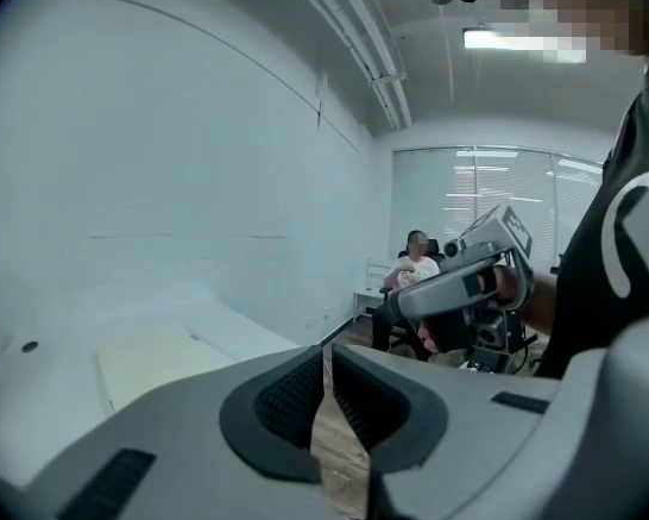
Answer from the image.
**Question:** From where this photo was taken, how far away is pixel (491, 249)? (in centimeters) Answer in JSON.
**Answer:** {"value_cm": 13.6}

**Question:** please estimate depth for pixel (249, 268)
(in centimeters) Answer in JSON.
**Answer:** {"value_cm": 94.5}

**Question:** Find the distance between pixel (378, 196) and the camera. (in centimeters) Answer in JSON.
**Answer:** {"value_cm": 228.6}

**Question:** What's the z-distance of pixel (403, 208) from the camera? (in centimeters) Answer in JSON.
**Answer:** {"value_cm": 216.3}

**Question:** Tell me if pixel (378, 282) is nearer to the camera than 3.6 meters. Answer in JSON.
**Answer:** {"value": true}

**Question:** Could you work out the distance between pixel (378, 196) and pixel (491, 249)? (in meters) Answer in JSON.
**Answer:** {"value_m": 2.378}

